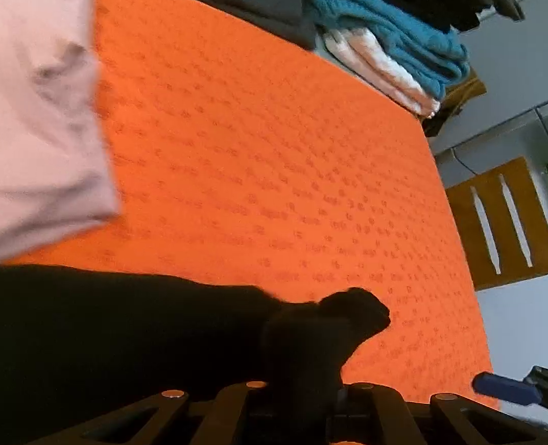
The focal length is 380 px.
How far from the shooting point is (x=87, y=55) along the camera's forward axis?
0.722 ft

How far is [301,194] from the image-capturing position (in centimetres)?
38.6

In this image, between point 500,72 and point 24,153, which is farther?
point 500,72

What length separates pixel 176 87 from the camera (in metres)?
0.329

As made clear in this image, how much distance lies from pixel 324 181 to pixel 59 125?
11.27 inches

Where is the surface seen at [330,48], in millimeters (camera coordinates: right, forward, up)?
(86, 576, 287)

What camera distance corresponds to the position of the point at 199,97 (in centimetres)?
34.4

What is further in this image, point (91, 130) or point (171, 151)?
point (171, 151)

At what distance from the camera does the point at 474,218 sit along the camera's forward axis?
1201 millimetres

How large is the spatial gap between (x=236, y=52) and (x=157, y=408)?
40.7 cm

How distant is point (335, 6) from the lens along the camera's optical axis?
52.1cm

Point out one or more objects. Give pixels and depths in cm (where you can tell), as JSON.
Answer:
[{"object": "pink garment", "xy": [3, 105], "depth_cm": 18.1}, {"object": "orange bedspread", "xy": [263, 167], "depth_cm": 36.4}, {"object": "black garment", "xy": [59, 345]}]

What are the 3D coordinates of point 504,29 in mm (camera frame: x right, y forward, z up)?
(900, 1212, 832)

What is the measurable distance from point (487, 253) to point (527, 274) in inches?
6.17

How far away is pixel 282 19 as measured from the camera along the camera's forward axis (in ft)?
1.536

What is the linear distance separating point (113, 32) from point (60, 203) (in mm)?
198

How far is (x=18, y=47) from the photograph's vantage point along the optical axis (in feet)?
0.598

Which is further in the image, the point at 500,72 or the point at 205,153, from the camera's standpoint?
the point at 500,72
